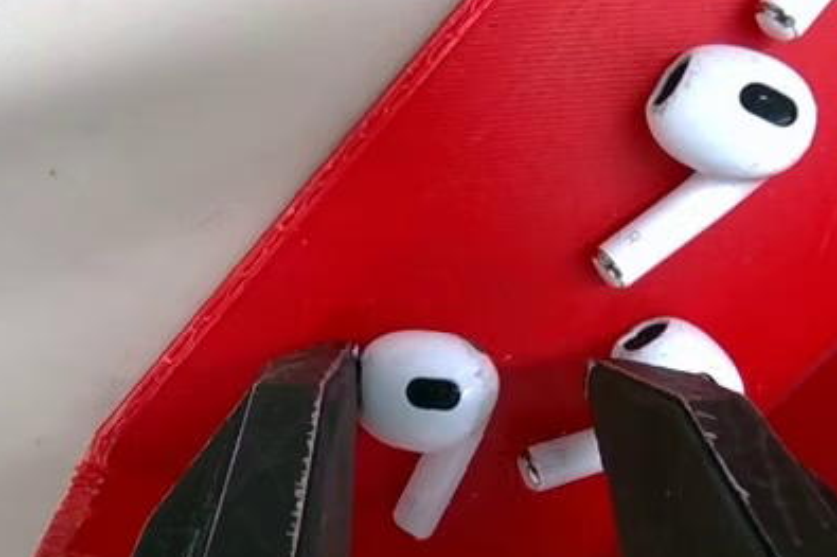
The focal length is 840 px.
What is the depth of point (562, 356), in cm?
11.0
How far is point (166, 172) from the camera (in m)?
0.098
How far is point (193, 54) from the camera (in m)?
0.094
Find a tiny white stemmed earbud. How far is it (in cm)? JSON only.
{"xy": [729, 109], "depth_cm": 9.0}
